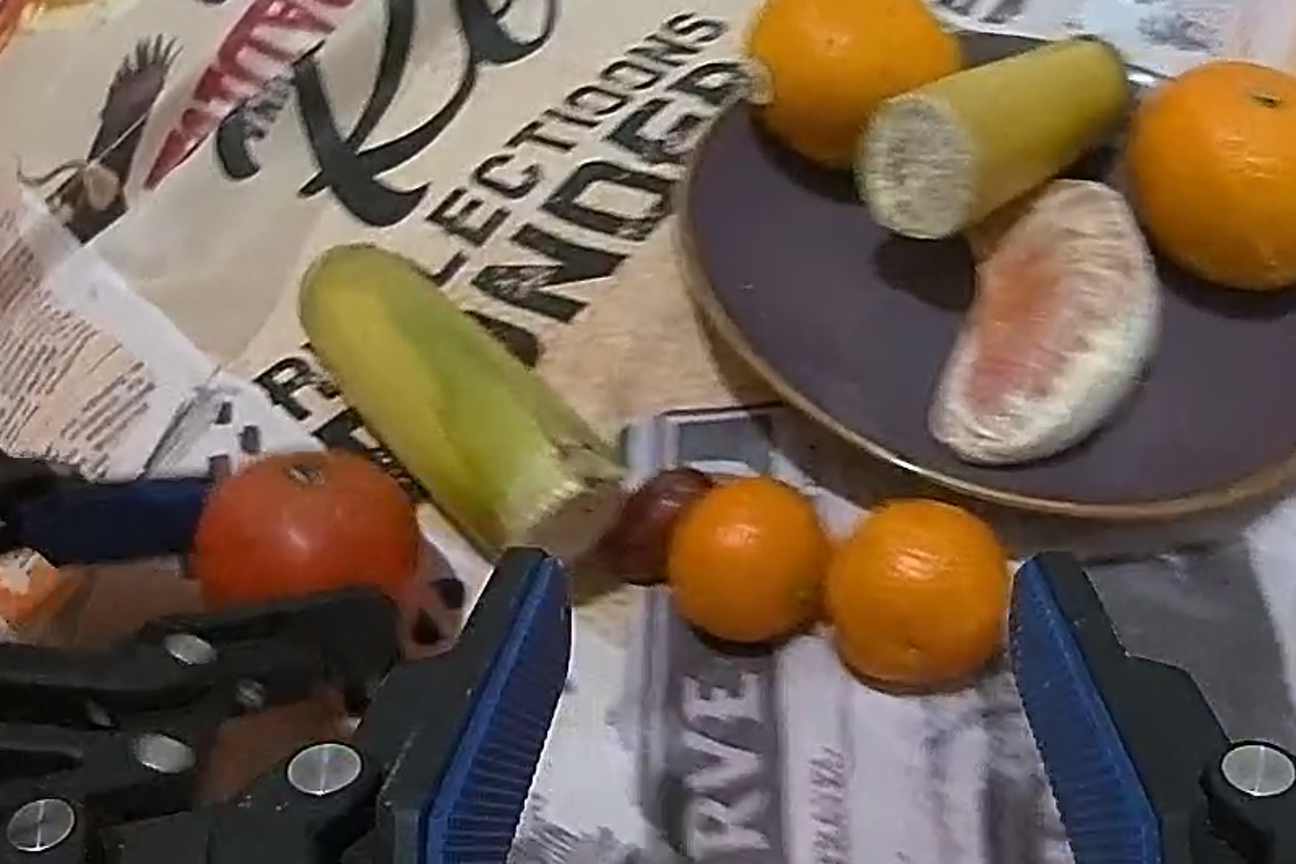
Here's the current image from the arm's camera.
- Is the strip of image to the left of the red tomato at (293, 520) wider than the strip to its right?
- no
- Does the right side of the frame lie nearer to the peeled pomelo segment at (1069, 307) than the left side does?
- yes
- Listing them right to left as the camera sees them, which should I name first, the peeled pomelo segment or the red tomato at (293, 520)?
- the peeled pomelo segment
